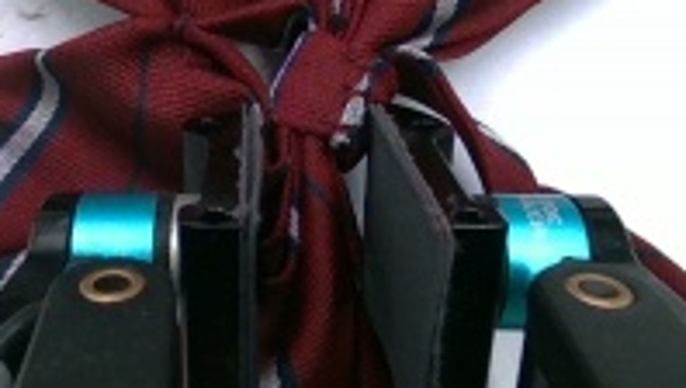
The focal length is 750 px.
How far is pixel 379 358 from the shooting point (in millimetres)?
96

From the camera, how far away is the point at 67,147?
9.4 cm

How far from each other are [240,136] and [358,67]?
0.02 m

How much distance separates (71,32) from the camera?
0.11m

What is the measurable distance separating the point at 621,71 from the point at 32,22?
0.10 meters

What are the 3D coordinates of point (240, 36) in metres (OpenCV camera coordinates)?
(-0.013, -0.021, 0.096)

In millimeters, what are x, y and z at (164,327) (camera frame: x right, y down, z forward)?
(-16, 12, 65)

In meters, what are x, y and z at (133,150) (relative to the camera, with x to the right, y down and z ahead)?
(-0.027, -0.006, 0.096)

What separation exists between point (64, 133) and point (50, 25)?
0.090 ft

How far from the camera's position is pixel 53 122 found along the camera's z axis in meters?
0.09

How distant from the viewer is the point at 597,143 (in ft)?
0.42

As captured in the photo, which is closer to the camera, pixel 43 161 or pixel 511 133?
pixel 43 161

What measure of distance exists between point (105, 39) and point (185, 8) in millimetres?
11

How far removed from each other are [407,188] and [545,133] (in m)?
0.05

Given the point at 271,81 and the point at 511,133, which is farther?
the point at 511,133

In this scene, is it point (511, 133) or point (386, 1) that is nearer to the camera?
point (386, 1)

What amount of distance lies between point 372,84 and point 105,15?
1.52 inches

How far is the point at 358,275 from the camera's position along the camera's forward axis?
98 mm

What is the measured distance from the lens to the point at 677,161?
129 mm

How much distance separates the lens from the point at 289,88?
0.09 metres

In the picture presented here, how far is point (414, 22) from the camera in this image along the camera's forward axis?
0.10 m
